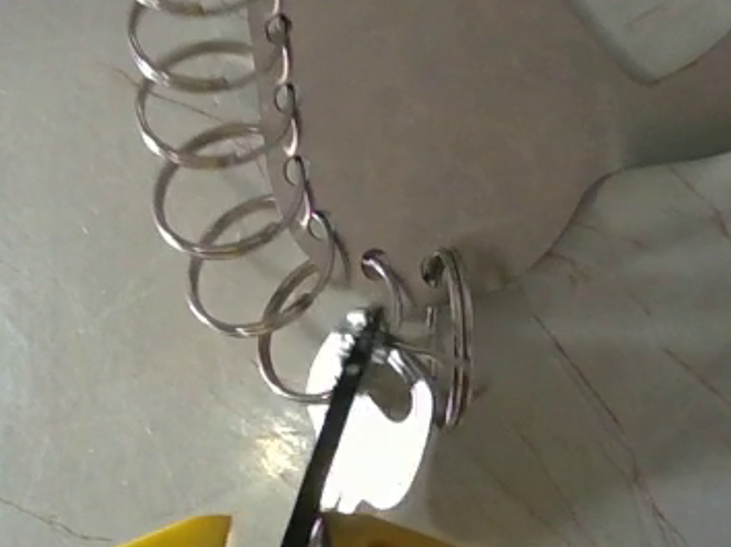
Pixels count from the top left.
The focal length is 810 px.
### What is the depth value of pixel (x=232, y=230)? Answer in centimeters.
Depth: 12.4 centimeters.

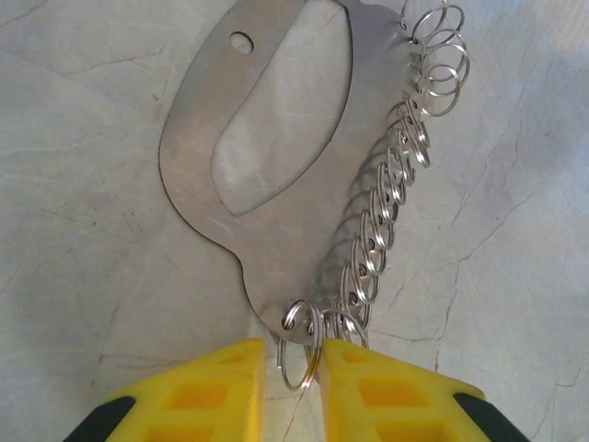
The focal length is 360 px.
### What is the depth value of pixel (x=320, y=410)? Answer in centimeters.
Depth: 10.5 centimeters.

